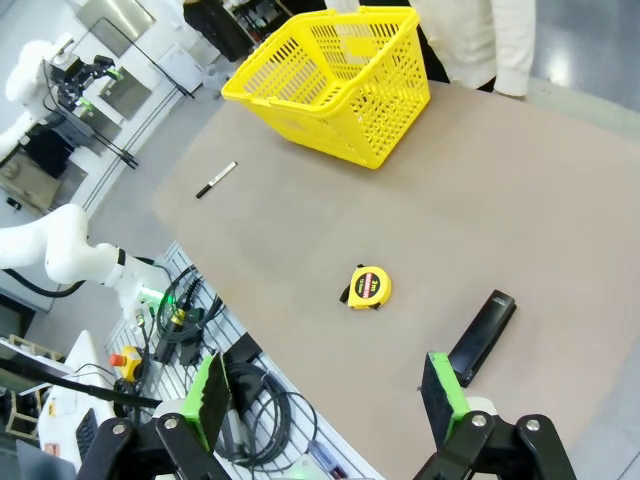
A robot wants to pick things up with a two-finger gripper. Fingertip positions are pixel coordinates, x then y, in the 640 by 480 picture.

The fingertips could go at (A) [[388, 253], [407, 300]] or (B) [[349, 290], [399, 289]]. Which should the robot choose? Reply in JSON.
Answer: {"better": "B", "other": "slips"}

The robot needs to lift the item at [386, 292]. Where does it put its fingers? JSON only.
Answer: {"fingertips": [[347, 288], [402, 284]]}

